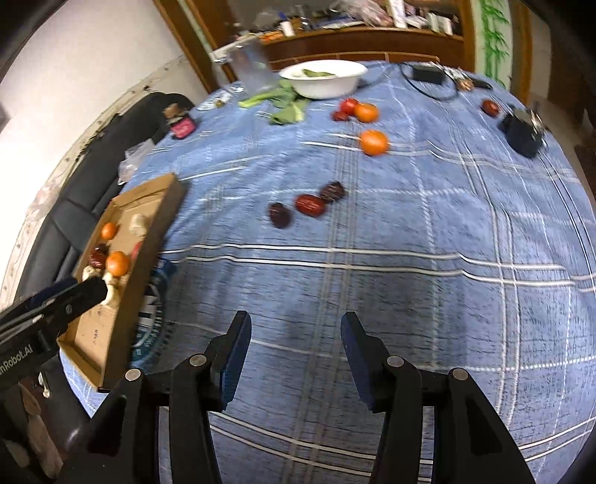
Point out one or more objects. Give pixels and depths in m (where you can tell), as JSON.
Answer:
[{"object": "white bowl", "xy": [324, 78], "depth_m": 0.270}, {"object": "black box", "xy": [521, 130]}, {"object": "orange", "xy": [357, 108], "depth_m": 0.265}]

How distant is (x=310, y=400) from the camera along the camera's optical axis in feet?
0.453

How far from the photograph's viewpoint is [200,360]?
0.074 meters

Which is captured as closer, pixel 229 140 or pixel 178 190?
pixel 178 190

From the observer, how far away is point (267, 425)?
0.443 ft

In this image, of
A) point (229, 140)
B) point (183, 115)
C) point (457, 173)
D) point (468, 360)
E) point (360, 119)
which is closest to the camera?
point (468, 360)

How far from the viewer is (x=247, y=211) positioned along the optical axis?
24.5 cm

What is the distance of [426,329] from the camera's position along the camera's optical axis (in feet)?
0.451

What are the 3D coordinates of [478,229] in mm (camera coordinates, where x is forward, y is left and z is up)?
(155, -165, 25)

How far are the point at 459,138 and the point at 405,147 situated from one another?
93mm

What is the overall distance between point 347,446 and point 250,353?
0.341ft

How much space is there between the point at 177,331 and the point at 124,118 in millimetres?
1382

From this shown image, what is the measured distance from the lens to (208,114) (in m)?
0.476

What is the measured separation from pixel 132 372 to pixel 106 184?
1.265 meters

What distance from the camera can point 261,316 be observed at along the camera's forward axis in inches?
7.15

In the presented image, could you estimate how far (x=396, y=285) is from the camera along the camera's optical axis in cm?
16.1

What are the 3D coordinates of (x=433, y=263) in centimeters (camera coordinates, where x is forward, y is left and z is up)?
(15.9, -11.1, -0.5)
